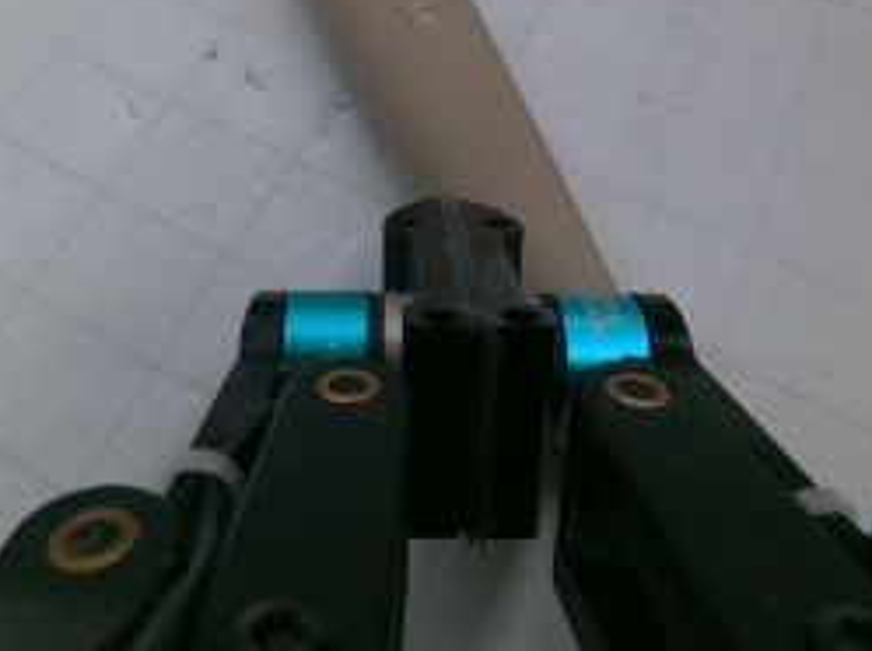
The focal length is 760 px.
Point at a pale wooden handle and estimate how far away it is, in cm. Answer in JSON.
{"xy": [418, 54], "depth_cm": 10.4}
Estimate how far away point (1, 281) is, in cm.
11.2
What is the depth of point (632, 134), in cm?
12.6
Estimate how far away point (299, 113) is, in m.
0.127
